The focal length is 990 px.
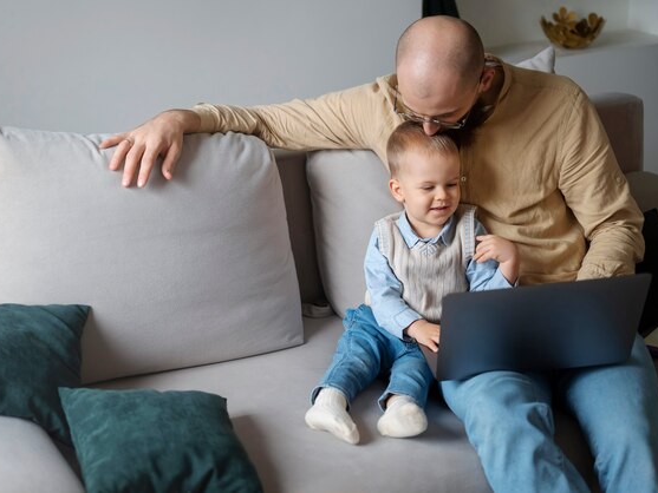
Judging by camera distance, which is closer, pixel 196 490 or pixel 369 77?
pixel 196 490

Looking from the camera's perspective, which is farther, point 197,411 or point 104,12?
point 104,12

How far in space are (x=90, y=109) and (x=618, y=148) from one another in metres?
1.59

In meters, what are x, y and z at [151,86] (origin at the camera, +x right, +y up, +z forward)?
(-0.56, 0.51, 3.15)

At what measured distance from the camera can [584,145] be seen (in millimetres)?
2168

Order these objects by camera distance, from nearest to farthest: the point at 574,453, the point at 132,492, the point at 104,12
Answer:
the point at 132,492 → the point at 574,453 → the point at 104,12

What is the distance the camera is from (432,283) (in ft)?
6.83

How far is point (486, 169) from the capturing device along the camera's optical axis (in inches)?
85.2

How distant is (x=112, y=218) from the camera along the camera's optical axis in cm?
207

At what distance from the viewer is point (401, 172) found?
2.05 meters

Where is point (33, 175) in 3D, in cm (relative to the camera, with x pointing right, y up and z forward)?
(-61, 15, 203)

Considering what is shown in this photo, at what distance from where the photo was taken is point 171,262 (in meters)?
2.12

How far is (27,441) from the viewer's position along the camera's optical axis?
1729 millimetres

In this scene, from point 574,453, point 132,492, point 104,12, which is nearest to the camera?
point 132,492

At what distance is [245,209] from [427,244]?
413mm

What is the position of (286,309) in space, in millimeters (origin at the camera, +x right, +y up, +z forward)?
(-98, -146, 2282)

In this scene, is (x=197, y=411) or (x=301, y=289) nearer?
(x=197, y=411)

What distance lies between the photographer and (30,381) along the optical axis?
1.85 meters

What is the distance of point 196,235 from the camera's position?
2137 mm

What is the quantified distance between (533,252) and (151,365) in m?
0.88

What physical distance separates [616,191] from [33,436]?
133 cm

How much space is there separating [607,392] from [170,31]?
1.84m

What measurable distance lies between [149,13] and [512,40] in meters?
1.68
